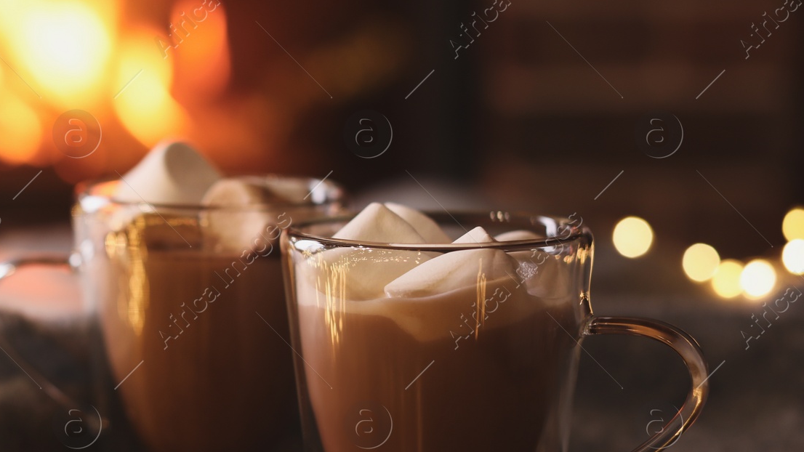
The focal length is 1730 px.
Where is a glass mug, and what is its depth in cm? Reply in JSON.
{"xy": [449, 401], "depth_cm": 44.6}
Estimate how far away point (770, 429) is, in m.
0.535
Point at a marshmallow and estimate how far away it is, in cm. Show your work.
Pixel: (455, 269)
Opposite edges: (384, 291), (507, 254)
Size in pixels = √((507 - 384)² + (291 - 254)²) = 128 px
Actual size ≈ 3.2 cm
Depth = focal length · actual size / size in pixels = 1730 · 3.2 / 128 = 43.2 cm
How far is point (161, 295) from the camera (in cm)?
50.7
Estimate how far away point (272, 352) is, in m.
0.512
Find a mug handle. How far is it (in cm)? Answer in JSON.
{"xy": [667, 429], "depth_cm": 44.8}
